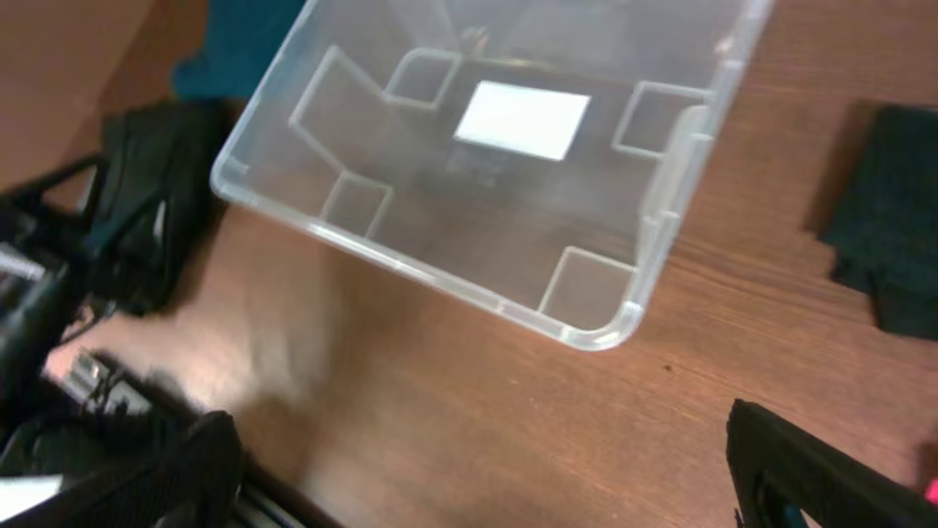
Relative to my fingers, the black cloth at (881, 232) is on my right.
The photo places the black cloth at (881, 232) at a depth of 0.312 m.
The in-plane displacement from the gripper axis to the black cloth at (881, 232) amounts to 0.274 m right and 0.040 m down.
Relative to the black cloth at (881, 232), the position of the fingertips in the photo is lower.
